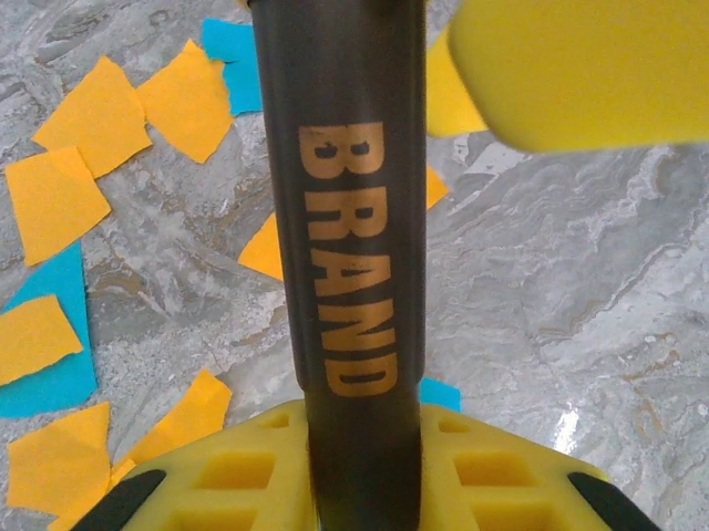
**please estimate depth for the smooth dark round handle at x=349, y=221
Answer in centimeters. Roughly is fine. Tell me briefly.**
The camera sees the smooth dark round handle at x=349, y=221 at a depth of 6 centimeters.

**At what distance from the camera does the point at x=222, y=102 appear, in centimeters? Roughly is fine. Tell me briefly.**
The distance between the lens and the point at x=222, y=102 is 26 centimeters.

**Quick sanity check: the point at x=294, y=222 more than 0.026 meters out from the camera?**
yes

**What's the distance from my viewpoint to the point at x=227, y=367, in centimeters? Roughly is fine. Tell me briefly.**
Measured from the camera, the point at x=227, y=367 is 22 centimeters away.

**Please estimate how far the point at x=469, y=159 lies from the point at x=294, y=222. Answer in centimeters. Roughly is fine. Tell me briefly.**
Going straight from the point at x=469, y=159 to the point at x=294, y=222 covers 22 centimeters.

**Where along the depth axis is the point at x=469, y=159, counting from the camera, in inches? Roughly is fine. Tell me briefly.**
The distance between the lens and the point at x=469, y=159 is 10 inches.

